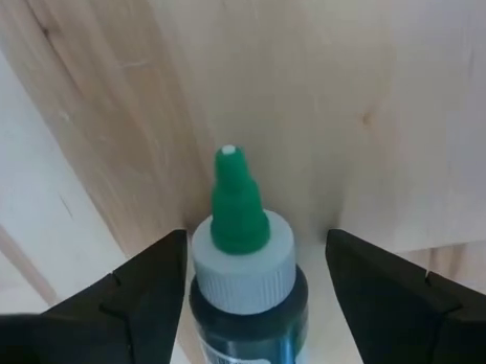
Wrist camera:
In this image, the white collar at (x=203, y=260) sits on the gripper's left.
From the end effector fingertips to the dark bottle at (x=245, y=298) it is 27 mm.
